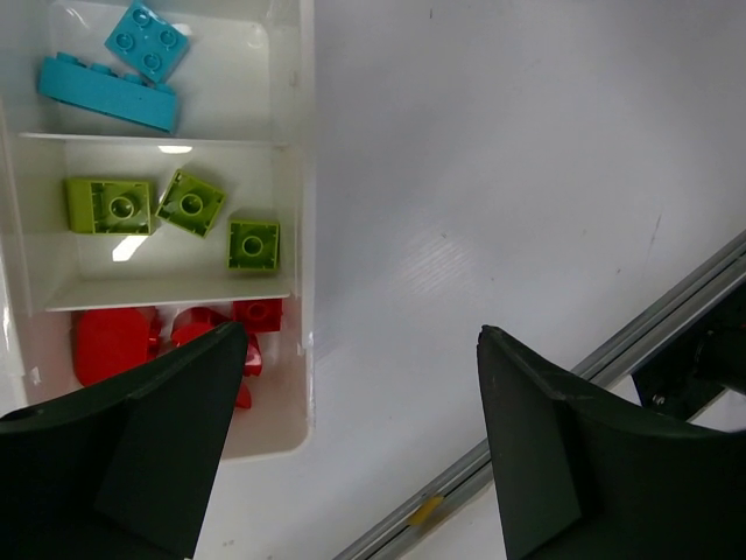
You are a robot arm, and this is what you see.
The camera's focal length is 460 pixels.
Image-space vertical direction of the lime green brick at (190, 207) relative to the red lego at (114, 338): up or down? up
Is a gripper opening of 20 mm wide enough to fit around the lime green brick at (190, 207)? Return a boolean. false
On the screen, to get to the lime green brick at (190, 207), which vertical direction does the cyan lego at (143, 40) need to take? down
